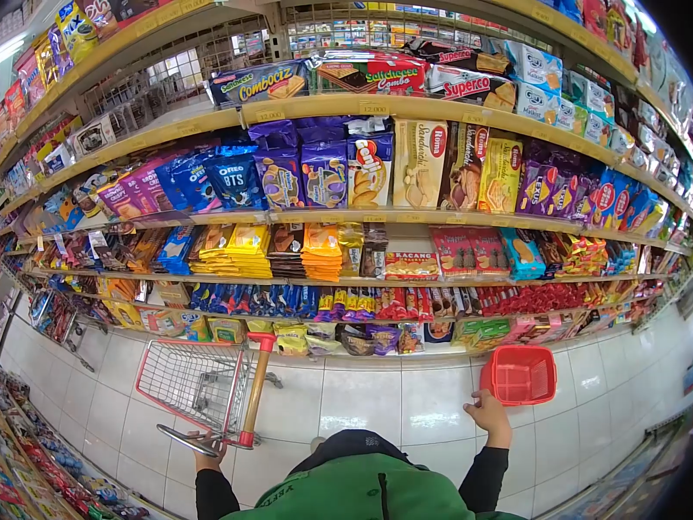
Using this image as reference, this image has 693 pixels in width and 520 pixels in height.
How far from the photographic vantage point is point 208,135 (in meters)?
0.59

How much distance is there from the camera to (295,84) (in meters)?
0.36

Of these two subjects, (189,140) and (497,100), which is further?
(189,140)

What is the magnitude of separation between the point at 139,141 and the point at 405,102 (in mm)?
537

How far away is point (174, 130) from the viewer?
1.283 ft

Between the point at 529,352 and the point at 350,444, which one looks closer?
the point at 350,444

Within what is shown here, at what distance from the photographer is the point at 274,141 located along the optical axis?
0.46 m

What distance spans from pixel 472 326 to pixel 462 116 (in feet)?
2.87

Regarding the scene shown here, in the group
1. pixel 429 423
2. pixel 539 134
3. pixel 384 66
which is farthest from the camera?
pixel 429 423

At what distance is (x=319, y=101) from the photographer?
0.39 m

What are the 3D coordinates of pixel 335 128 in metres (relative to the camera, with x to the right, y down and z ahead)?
(-0.016, -0.230, 0.425)

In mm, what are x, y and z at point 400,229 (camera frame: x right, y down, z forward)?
(174, -100, 849)

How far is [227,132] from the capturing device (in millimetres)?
587

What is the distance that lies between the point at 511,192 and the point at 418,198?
24.1 cm

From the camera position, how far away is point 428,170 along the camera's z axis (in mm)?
493

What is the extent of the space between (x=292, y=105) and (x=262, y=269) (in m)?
0.42

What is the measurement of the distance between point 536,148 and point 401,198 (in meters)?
0.35

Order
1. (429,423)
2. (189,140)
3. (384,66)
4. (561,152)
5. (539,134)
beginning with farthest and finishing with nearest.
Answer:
1. (429,423)
2. (189,140)
3. (561,152)
4. (539,134)
5. (384,66)

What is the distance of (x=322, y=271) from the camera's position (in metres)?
0.71

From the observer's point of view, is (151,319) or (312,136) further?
(151,319)

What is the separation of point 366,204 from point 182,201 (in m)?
0.44

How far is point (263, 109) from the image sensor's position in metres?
0.39

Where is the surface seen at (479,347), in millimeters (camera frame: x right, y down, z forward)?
(612, 391, 1056)
